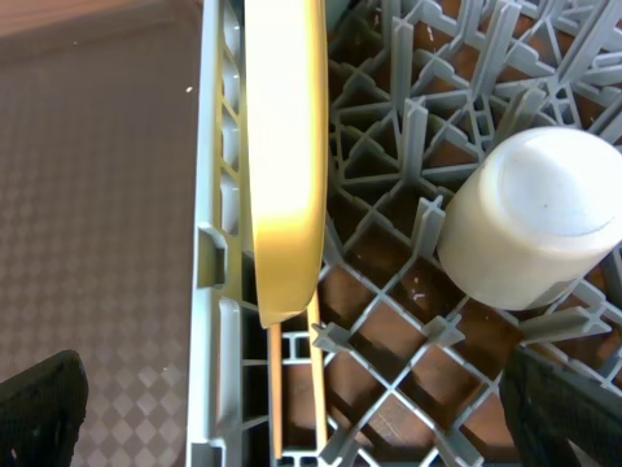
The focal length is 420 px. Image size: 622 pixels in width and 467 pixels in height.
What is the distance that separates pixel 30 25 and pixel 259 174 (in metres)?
0.463

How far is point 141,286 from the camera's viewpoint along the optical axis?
0.308 m

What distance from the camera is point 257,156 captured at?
0.366ft

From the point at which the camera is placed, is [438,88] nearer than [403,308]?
No

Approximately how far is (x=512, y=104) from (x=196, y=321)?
189 mm

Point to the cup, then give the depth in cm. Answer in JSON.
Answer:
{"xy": [535, 213], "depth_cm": 17.0}

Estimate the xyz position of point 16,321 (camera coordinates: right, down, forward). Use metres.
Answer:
(-0.234, 0.070, 0.318)

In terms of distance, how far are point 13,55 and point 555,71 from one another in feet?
1.593

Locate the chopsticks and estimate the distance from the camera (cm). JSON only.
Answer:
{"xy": [276, 388], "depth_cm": 25.4}

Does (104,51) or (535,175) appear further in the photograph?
(104,51)

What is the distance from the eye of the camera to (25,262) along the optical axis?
0.332 m

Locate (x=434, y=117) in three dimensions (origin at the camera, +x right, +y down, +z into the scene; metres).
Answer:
(0.082, -0.077, 0.284)

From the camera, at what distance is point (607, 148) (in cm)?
17.2

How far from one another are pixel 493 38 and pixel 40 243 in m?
0.359

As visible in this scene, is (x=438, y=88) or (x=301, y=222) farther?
(x=438, y=88)

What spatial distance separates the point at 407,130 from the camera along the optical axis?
22.3cm

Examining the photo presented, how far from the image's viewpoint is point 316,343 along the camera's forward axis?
0.803ft

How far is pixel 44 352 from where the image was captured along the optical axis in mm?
305

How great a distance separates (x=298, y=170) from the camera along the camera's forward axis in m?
0.113
